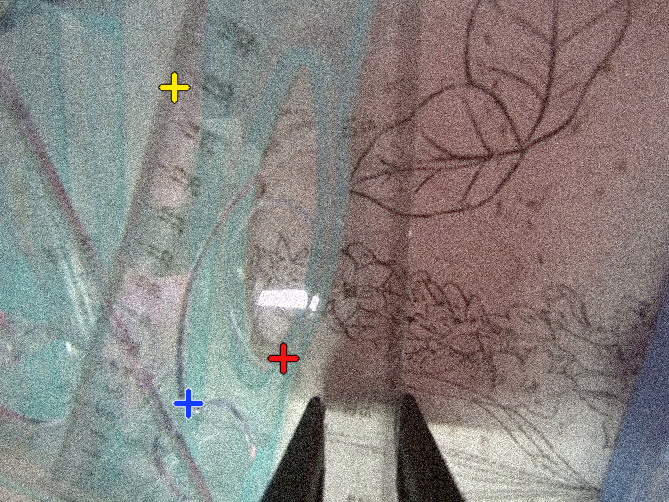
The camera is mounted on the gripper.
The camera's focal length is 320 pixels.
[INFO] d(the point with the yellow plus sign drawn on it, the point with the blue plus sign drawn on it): 9.3 centimeters
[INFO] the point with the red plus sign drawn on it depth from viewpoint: 10.1 centimeters
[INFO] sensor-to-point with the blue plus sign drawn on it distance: 11.7 centimeters
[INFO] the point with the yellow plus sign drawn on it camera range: 7.9 centimeters
